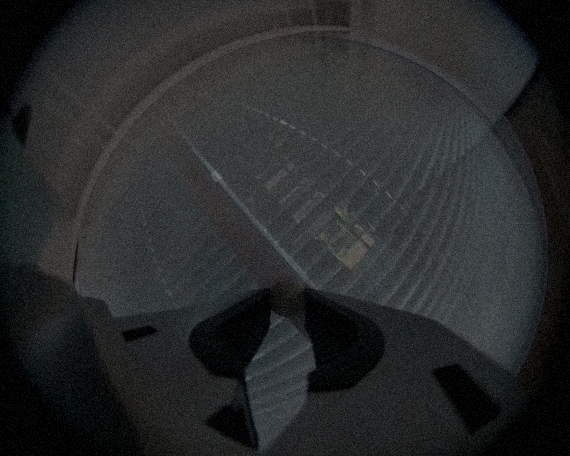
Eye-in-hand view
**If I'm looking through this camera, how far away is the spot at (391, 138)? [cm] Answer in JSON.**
{"result_cm": 17.1}

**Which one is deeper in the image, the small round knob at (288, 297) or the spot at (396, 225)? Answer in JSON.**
{"result": "spot at (396, 225)"}

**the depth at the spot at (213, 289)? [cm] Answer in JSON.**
{"result_cm": 15.6}

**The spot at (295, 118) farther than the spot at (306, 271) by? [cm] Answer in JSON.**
{"result_cm": 5.9}

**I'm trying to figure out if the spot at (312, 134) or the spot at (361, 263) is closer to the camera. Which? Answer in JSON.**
{"result": "spot at (361, 263)"}

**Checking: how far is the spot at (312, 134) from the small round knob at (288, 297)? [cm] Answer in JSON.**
{"result_cm": 23.1}

